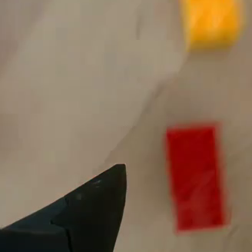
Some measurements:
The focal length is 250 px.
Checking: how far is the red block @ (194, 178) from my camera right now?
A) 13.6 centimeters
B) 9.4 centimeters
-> A
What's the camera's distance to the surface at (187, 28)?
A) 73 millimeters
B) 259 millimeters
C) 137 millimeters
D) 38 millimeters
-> C
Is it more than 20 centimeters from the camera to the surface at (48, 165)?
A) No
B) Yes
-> A
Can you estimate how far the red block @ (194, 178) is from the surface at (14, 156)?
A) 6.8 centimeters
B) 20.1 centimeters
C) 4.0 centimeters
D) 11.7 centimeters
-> D
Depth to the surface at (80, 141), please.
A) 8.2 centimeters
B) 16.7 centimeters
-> B
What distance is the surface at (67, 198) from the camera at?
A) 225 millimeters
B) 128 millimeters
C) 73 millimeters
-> C
